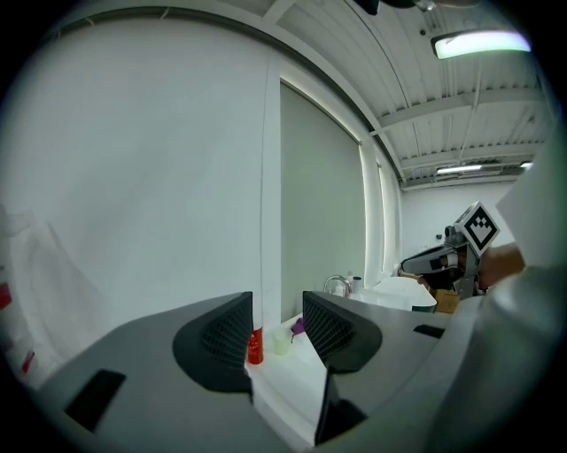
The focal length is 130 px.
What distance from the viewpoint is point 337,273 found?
3.651 feet

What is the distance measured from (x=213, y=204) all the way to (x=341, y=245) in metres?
1.098

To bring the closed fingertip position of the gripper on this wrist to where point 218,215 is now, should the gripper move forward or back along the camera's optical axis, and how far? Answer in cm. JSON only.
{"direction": "forward", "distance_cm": 32.0}

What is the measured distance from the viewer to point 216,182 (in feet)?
1.399

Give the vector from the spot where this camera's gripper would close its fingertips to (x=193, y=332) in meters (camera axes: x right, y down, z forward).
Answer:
(-0.048, -0.005, -0.065)

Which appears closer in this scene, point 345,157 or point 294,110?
point 294,110

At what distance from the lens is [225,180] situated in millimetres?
444

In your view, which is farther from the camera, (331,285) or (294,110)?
(294,110)

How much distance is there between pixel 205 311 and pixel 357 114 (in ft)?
7.319

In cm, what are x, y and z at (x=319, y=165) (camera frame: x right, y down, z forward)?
(30.2, -50.0, 99.7)

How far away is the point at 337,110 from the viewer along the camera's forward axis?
110.5cm

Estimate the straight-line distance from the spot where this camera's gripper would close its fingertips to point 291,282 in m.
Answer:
0.746

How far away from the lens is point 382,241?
153.8cm

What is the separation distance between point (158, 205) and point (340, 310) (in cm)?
49.2

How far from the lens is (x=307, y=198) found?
895 millimetres

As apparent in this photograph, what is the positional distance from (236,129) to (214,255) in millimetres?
502

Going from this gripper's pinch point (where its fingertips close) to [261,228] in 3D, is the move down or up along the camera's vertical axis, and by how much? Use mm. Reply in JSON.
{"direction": "up", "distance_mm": 47}

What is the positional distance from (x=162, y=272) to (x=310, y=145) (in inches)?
45.73

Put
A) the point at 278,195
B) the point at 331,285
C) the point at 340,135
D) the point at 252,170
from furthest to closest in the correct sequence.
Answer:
the point at 340,135 > the point at 331,285 > the point at 278,195 > the point at 252,170

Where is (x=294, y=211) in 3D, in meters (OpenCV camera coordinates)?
(0.079, -0.094, 0.819)

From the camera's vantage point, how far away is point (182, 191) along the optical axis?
0.361 metres

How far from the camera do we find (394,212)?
218.5cm

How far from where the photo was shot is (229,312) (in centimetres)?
7.0

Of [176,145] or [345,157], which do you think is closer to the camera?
[176,145]

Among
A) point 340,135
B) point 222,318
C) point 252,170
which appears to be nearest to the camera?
point 222,318

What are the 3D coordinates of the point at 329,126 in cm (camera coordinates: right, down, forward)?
(48.7, -103.2, 114.5)

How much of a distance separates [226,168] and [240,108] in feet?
1.053
